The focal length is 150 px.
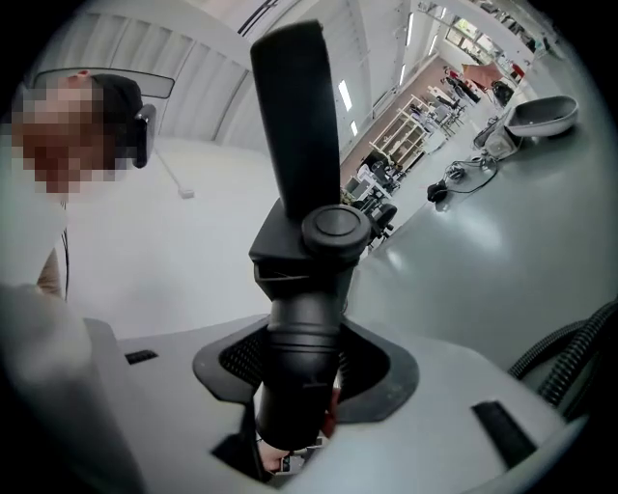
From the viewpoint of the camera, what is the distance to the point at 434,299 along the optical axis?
0.433m

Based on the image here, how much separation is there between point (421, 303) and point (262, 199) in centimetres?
146.3

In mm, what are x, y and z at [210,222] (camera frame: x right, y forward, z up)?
(-615, 794, 132)

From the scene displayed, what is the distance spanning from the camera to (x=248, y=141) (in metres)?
2.253

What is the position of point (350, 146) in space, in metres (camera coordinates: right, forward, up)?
(1.716, 5.467, 4.183)

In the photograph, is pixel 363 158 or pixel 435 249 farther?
pixel 363 158

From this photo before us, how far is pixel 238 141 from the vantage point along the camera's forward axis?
6.860ft

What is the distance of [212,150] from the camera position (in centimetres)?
148.3

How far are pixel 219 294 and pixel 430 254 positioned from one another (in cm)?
103.3

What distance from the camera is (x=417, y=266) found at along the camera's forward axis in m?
0.657

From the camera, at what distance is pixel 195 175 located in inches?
38.84

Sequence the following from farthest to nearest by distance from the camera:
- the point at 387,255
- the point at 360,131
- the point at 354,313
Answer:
the point at 360,131, the point at 387,255, the point at 354,313

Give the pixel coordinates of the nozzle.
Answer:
[304, 319]

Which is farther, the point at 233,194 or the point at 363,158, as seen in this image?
the point at 363,158

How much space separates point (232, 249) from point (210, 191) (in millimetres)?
586

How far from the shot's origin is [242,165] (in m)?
1.698

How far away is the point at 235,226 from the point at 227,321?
0.622m

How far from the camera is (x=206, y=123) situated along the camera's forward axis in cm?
137.4
